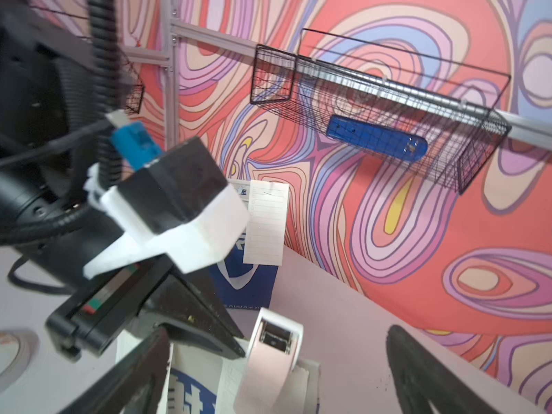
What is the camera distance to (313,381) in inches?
6.04

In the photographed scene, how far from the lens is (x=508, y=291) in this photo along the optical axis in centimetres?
45.8

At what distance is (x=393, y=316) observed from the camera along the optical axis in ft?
1.91

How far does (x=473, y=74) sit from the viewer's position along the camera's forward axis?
393mm

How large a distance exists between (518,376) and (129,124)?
0.80 meters

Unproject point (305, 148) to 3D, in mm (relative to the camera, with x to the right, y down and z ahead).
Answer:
(78, -144, 608)

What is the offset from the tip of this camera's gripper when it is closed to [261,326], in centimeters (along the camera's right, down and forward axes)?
(-1.2, 1.8, 4.8)

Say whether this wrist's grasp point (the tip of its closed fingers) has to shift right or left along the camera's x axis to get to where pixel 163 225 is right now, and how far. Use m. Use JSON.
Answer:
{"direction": "left", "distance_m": 0.050}

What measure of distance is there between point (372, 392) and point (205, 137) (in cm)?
76.3

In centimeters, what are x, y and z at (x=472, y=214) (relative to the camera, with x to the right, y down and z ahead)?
(39.5, 1.3, 45.5)

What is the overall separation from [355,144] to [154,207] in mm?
341

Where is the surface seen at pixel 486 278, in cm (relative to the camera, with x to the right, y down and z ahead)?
(43.8, 13.8, 47.2)

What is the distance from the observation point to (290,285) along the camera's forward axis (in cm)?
59.7

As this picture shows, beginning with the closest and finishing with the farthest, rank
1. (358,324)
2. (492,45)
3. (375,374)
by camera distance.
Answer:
(492,45) < (375,374) < (358,324)

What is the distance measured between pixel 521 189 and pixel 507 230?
0.08m

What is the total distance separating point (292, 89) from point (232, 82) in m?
0.22

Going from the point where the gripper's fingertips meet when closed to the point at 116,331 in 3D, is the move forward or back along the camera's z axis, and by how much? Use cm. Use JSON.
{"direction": "forward", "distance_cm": 2.7}

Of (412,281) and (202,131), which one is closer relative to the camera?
(412,281)

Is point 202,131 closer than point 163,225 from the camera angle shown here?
No

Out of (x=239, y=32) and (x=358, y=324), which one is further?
(x=239, y=32)

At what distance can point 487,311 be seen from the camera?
0.49 metres

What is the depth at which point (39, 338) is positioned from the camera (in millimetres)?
396

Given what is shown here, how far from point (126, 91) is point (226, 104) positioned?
624 millimetres

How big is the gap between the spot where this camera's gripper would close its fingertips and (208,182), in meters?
0.07

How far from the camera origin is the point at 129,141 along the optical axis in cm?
9.6

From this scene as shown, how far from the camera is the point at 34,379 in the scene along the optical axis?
354 millimetres

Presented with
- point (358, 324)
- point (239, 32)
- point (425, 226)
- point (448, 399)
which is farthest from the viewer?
point (239, 32)
